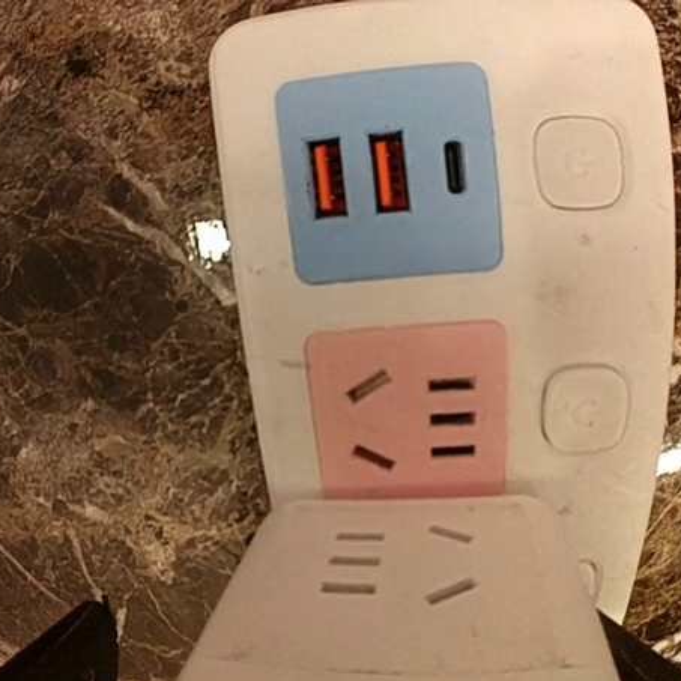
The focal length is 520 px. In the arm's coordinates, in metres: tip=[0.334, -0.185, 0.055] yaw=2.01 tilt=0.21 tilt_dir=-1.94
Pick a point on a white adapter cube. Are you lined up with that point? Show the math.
White adapter cube: pixel (364, 609)
Where the gripper would land: (357, 526)
Offset right in the image ~ 0.007 m
Offset up in the image ~ 0.027 m (measured in the arm's xy plane; from this camera angle, the point appears below the landing spot)
Image right, in the arm's axes = (cos(yaw), sin(yaw)) = (cos(2.01), sin(2.01)) = (-0.425, 0.905)
Image up, in the arm's axes = (-sin(yaw), cos(yaw)) = (-0.905, -0.425)
Move = offset right * image right + offset up * image up = 0.007 * (-0.425, 0.905) + 0.027 * (-0.905, -0.425) = (-0.027, -0.005) m
Target = tip + move = (0.334, -0.185) + (-0.027, -0.005) = (0.307, -0.190) m
Distance to move = sqrt((-0.027)**2 + (-0.005)**2) = 0.027 m
Lined up (within 0.02 m)? 0.027 >= 0.02, so no
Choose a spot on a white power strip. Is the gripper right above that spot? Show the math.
White power strip: pixel (448, 179)
Where the gripper would land: (357, 526)
Offset right in the image ~ 0.017 m
Offset up in the image ~ 0.084 m
Image right, in the arm's axes = (cos(yaw), sin(yaw)) = (cos(2.01), sin(2.01)) = (-0.425, 0.905)
Image up, in the arm's axes = (-sin(yaw), cos(yaw)) = (-0.905, -0.425)
Move = offset right * image right + offset up * image up = 0.017 * (-0.425, 0.905) + 0.084 * (-0.905, -0.425) = (-0.083, -0.020) m
Target = tip + move = (0.334, -0.185) + (-0.083, -0.020) = (0.251, -0.205) m
Distance to move = sqrt((-0.083)**2 + (-0.020)**2) = 0.085 m
Lined up (within 0.02 m)? 0.085 >= 0.02, so no
